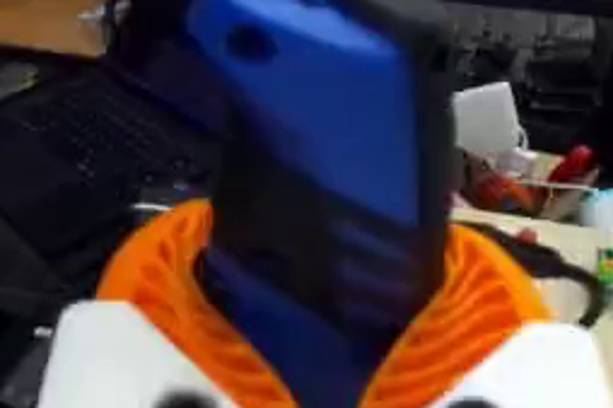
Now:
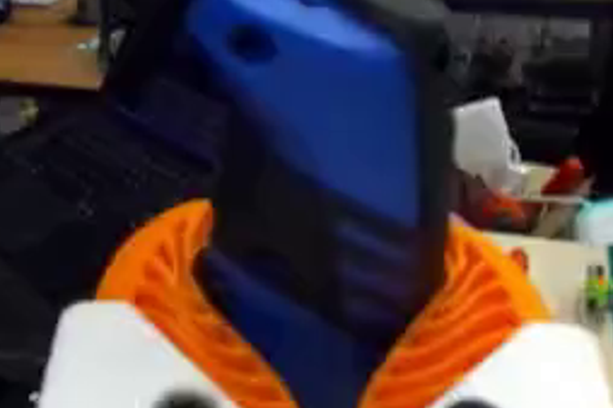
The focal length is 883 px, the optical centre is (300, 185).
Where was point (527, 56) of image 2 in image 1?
[529, 54]
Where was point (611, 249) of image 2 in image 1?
out of view
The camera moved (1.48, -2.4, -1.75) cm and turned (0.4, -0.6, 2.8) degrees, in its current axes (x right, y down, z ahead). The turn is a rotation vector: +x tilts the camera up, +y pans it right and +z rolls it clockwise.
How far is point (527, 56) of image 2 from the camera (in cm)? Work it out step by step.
Same point in image 1: (529, 54)
Lens distortion: small
Corrected for the turn = (529, 54) rotated by (-0.4, 0.6, -2.8) degrees = (532, 49)
Shift in y = 49 − 56 = -7 px, too small to triangulate
Depth by eye ≈ 291.8 cm
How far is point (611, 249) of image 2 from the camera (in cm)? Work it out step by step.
Same point in image 1: out of view, so can't triangulate
Depth by eye ≈ 88.6 cm
